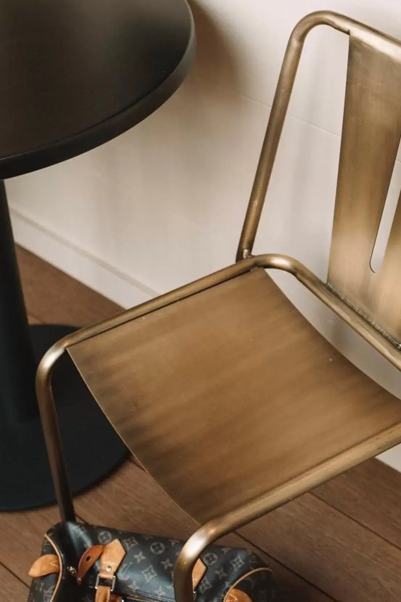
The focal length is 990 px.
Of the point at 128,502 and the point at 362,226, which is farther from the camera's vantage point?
the point at 128,502

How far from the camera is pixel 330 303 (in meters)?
1.46

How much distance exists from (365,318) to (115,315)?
37 centimetres

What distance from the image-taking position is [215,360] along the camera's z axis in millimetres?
1426

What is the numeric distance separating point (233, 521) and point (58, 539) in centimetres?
45

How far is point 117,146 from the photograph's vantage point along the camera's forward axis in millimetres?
1957

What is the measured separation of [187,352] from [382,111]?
44 centimetres

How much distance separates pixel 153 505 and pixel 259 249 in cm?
50

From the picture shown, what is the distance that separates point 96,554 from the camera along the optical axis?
1.47 meters

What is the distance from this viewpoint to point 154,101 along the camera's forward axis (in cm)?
136

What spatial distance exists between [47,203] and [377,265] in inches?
36.7

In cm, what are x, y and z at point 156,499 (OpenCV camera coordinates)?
(-8, 36, 178)

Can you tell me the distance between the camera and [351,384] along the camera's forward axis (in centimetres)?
139

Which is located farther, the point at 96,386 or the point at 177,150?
the point at 177,150

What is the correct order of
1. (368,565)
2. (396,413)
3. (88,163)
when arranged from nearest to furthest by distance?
1. (396,413)
2. (368,565)
3. (88,163)

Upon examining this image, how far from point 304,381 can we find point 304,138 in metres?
0.42

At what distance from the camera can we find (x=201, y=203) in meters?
1.86

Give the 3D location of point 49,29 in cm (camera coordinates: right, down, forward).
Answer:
(-23, -41, 150)

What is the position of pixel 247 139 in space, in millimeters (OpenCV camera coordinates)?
(81, -276, 1686)

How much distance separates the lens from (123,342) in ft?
4.75

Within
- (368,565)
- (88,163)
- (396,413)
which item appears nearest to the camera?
(396,413)

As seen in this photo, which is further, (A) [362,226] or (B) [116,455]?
(B) [116,455]

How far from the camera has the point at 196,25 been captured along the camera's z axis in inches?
65.1
